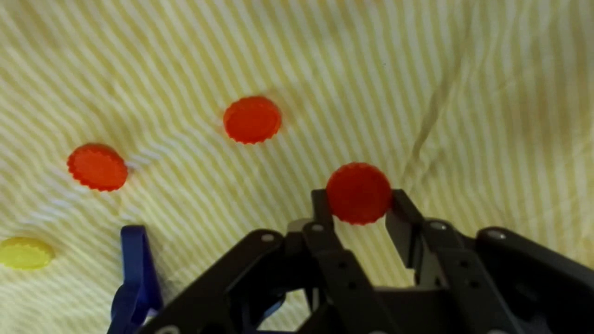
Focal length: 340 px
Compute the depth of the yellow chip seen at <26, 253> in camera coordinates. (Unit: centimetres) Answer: 23.3 centimetres
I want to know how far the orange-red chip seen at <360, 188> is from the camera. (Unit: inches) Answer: 6.0 inches
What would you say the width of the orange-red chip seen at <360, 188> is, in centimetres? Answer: 2.8 centimetres
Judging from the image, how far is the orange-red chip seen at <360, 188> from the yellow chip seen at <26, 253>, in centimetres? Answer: 23.4 centimetres
